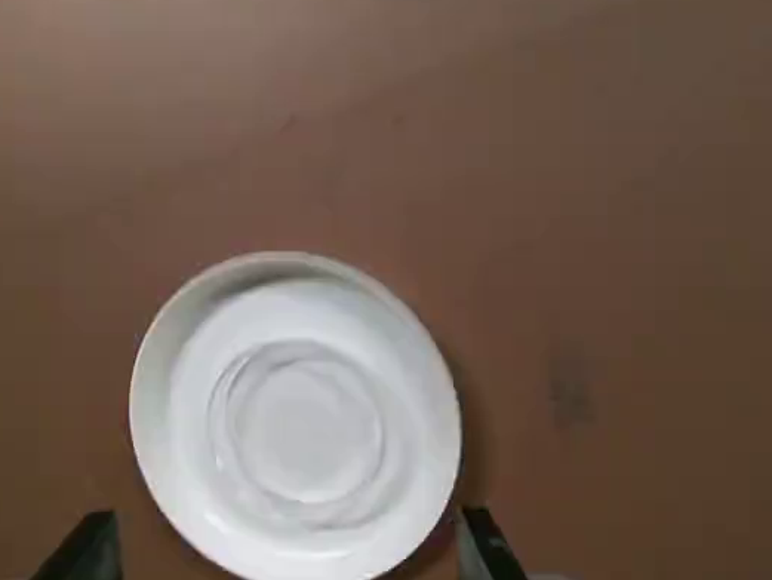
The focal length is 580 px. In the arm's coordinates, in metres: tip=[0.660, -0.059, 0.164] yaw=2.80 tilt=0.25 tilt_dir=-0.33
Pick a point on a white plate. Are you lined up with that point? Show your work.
White plate: pixel (295, 420)
Spot straight below the gripper: (381, 380)
Gap right in the image ≈ -0.049 m
Gap up in the image ≈ -0.026 m
Image right, in the arm's axes = (cos(yaw), sin(yaw)) = (cos(2.80), sin(2.80)) = (-0.942, 0.335)
Image up, in the arm's axes = (-sin(yaw), cos(yaw)) = (-0.335, -0.942)
Move = gap right × image right + gap up × image up = -0.049 × (-0.942, 0.335) + (-0.026) × (-0.335, -0.942) = (0.055, 0.008) m
Target = tip + move = (0.660, -0.059) + (0.055, 0.008) = (0.715, -0.051) m
Length of the move = √(0.055² + 0.008²) = 0.056 m
Lined up (within 0.02 m)? 0.056 ≥ 0.02, so no
